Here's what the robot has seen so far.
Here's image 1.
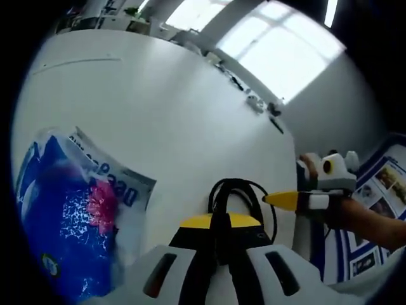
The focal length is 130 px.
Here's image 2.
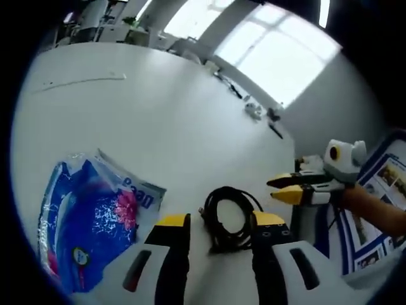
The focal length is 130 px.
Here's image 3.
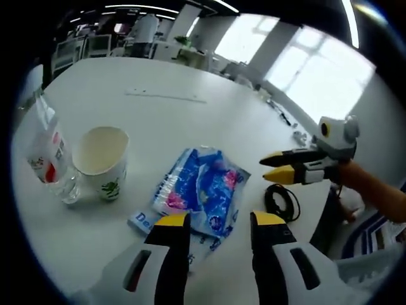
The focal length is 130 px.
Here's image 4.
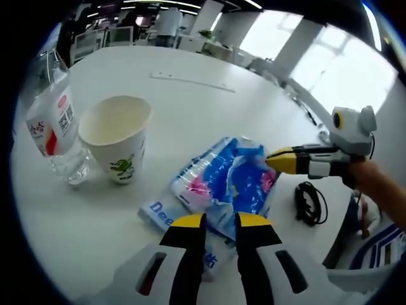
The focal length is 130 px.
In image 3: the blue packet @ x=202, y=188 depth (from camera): 0.194m
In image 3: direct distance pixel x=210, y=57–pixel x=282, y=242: 1.580m
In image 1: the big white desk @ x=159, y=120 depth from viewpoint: 0.180m
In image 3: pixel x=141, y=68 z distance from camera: 0.481m
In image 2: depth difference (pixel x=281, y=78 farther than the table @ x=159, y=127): 1.508m
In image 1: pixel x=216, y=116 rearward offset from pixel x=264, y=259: 0.264m
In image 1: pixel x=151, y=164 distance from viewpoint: 0.135m
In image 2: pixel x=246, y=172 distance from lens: 0.314m
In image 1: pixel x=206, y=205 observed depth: 0.149m
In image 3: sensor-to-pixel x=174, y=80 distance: 0.514m
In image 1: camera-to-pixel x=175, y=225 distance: 0.112m
